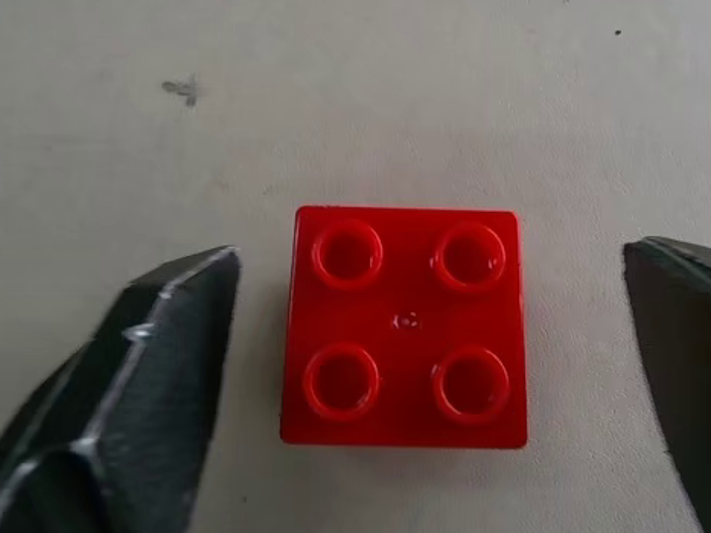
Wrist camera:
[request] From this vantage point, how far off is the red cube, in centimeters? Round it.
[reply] It's roughly 9 centimetres from the lens.
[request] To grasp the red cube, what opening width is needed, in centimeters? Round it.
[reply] About 3 centimetres across.
